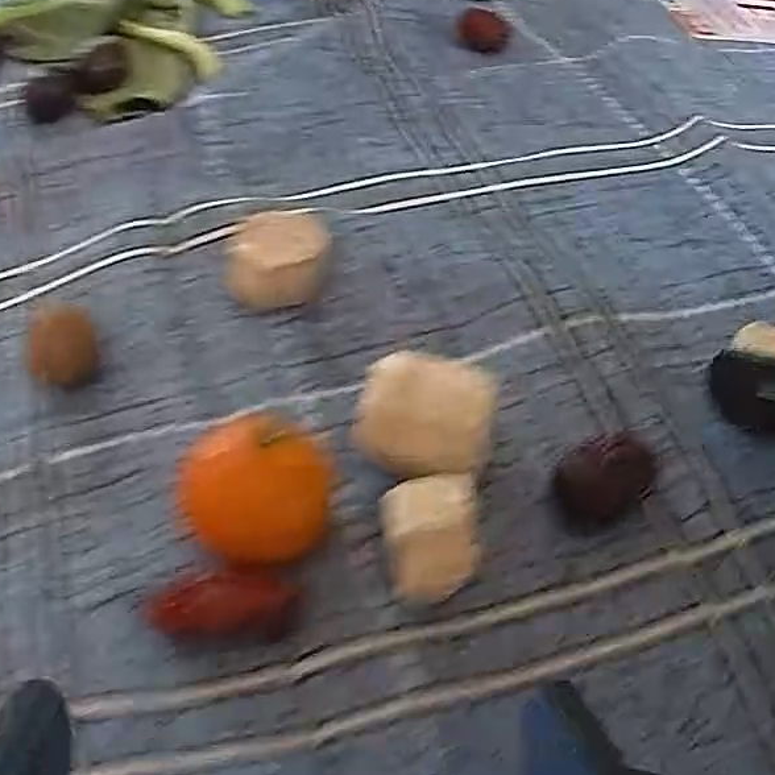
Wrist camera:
### The orange at (253,481) wider than 70 mm? Format: JSON
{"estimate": false}

### The small brown round fruit at (63,356) is the target. Which way does the orange at (253,481) have to move in the image to reach it, right or left? Format: JSON
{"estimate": "left"}

### relative to the small brown round fruit at (63,356), is the orange at (253,481) down or up in the photo
Format: JSON
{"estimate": "down"}

